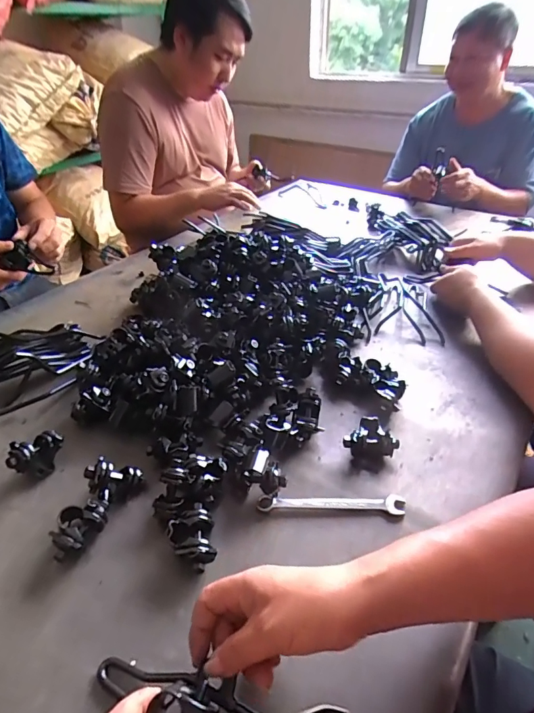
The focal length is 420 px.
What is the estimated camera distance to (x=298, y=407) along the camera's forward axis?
0.585 metres

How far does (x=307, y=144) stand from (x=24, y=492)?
8.318ft

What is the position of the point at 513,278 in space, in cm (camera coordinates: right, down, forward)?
(53.2, -16.9, 90.3)

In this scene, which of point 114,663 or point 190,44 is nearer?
point 114,663

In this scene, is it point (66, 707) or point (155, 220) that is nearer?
point (66, 707)

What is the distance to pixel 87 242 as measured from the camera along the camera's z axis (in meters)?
2.022

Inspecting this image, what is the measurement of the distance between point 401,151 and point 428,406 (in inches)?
51.65

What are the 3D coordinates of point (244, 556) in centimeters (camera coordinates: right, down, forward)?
(-2.4, 20.7, 43.4)

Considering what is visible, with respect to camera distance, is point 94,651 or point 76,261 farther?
point 76,261

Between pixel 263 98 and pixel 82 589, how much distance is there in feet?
8.037

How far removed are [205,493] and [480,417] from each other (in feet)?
1.317

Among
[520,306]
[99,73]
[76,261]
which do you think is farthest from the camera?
[76,261]

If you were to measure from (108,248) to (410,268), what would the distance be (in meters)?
1.615

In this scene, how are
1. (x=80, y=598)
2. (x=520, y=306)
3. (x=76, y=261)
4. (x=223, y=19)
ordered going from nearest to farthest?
(x=80, y=598)
(x=520, y=306)
(x=223, y=19)
(x=76, y=261)

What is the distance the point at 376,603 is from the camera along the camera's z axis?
31.1 cm

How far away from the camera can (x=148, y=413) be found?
0.551 meters

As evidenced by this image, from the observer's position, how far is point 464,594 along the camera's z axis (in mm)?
331

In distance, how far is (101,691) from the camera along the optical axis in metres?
0.347

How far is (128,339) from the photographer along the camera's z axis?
2.133 ft

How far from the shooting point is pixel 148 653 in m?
0.370

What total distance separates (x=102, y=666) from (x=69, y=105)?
76.03 inches

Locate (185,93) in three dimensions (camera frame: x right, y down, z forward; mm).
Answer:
(-224, -723, 1149)

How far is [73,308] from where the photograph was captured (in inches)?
33.55
